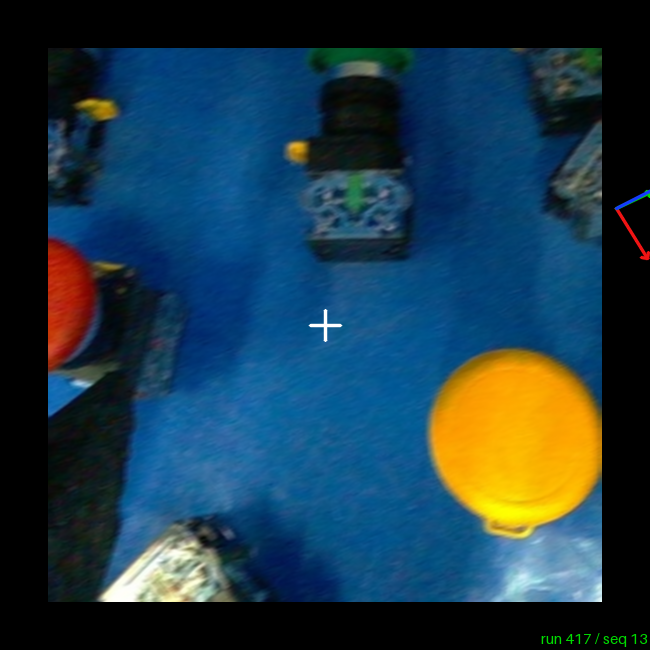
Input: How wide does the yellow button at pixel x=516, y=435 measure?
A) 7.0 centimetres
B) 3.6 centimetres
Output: B
